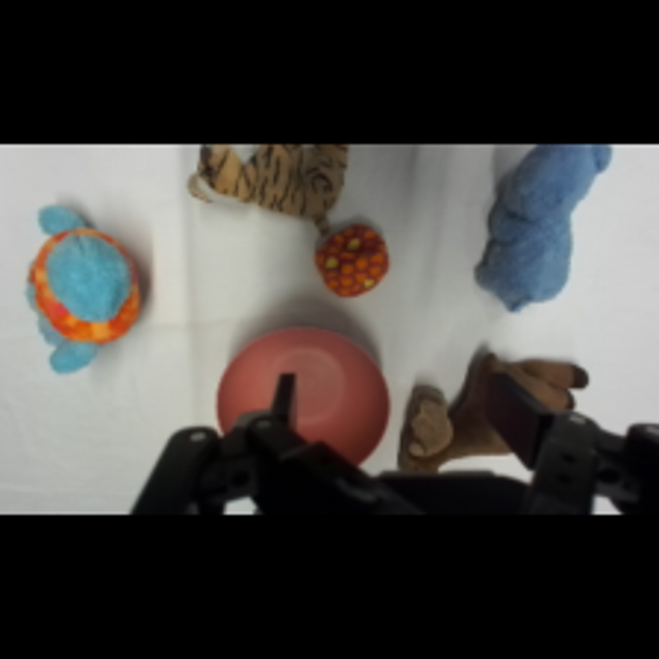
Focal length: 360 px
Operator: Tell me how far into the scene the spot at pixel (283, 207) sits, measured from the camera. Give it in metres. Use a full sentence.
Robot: The spot at pixel (283, 207) has a depth from the camera of 0.329 m.
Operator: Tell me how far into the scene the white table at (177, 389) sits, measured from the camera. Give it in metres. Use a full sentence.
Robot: The white table at (177, 389) has a depth from the camera of 0.416 m.
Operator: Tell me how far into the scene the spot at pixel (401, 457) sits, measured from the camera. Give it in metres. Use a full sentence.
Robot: The spot at pixel (401, 457) has a depth from the camera of 0.423 m.
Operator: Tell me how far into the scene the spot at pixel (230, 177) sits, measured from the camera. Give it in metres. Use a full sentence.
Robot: The spot at pixel (230, 177) has a depth from the camera of 0.317 m.
